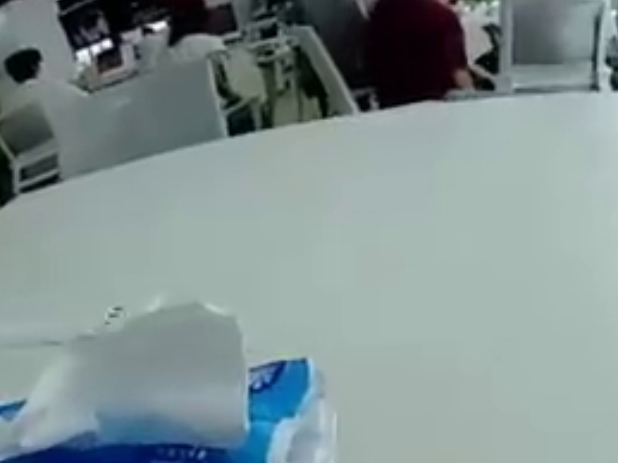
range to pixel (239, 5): 10.7 ft.
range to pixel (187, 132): 4.1 ft.
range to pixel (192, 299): 1.4 ft.
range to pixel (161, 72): 4.1 ft.
